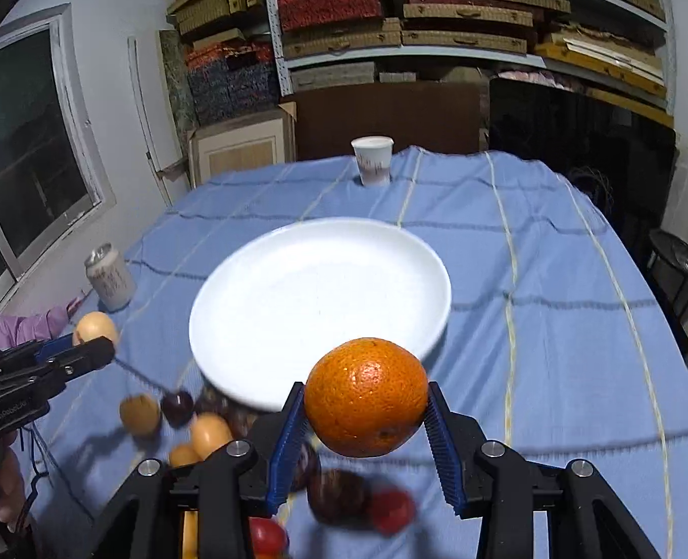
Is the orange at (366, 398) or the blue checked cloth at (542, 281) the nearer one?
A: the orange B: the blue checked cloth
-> A: the orange
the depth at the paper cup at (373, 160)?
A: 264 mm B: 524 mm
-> B: 524 mm
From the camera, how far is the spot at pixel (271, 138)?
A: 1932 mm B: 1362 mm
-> B: 1362 mm
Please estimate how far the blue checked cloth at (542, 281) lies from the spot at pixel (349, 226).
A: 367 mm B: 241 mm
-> B: 241 mm
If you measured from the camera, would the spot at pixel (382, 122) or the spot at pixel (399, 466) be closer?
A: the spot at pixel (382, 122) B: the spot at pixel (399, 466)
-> B: the spot at pixel (399, 466)
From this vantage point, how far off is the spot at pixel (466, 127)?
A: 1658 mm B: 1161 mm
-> B: 1161 mm
